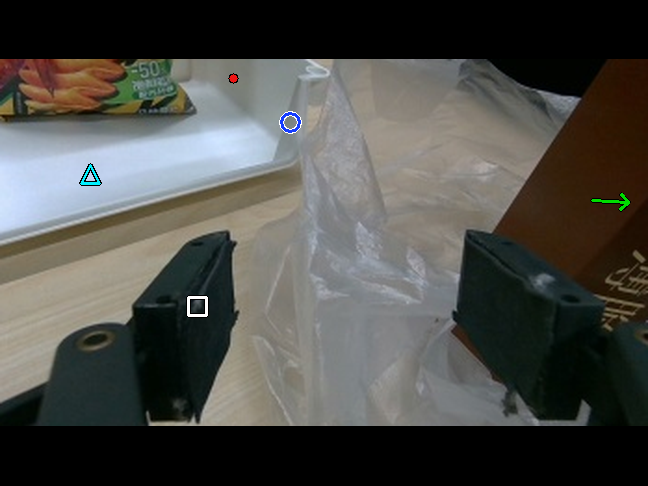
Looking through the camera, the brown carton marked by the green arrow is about 0.12 m away.
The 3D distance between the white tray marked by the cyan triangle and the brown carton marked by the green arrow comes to 0.30 m.
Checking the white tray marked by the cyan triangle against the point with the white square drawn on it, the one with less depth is the point with the white square drawn on it.
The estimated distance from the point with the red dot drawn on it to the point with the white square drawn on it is 0.36 m.
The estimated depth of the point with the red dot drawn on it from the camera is 0.38 m.
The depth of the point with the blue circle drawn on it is 0.30 m.
